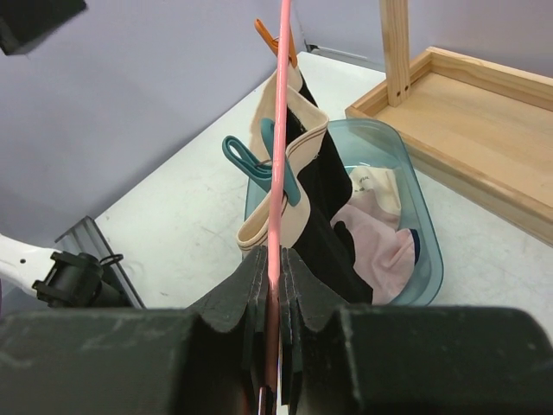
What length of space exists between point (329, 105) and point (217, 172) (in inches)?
11.44

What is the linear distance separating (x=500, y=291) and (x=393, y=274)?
13.2 centimetres

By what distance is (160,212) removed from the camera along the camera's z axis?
728mm

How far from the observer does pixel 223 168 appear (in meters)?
0.747

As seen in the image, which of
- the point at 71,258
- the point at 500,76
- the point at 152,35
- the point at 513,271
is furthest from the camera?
the point at 152,35

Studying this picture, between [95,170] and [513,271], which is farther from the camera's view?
[95,170]

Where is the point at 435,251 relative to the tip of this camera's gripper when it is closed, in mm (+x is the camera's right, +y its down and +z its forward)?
(196, 35, 258)

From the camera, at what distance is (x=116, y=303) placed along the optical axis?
22.80 inches

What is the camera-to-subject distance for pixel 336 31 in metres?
0.851

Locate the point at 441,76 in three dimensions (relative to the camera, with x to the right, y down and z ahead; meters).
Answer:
(0.340, -0.265, 0.690)

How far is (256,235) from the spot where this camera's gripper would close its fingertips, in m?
0.037

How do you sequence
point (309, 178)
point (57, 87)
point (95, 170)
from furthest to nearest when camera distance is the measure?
point (95, 170)
point (57, 87)
point (309, 178)

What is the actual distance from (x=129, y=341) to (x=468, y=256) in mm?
519

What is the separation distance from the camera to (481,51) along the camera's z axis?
0.619 m

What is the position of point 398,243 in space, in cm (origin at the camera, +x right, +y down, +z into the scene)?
(16.1, 4.8, 44.2)

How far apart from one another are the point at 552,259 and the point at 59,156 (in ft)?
2.811

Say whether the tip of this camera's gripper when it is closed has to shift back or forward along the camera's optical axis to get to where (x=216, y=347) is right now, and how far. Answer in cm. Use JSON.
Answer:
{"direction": "back", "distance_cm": 10.9}

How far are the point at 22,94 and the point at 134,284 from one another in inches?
15.66

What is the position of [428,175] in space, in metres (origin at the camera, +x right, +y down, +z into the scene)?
(0.254, -0.052, 0.561)

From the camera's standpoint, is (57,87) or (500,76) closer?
(500,76)

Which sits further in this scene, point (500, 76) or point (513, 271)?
point (500, 76)

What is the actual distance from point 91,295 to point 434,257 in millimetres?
496

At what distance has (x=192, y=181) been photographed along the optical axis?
0.754 metres

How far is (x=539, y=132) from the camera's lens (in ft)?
1.766

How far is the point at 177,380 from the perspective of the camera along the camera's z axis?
1.12 inches

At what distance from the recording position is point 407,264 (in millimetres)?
441

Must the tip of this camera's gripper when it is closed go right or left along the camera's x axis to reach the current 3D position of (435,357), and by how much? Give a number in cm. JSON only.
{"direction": "right", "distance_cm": 1.7}
